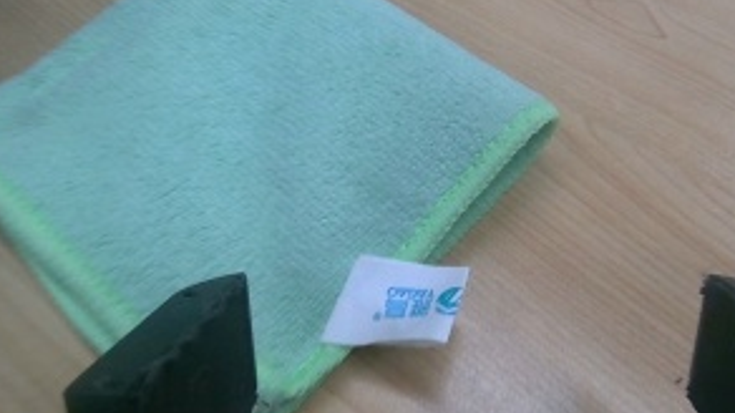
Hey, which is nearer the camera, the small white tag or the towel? the small white tag
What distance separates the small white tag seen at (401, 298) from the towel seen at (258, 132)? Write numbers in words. seven centimetres
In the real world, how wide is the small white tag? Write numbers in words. two centimetres
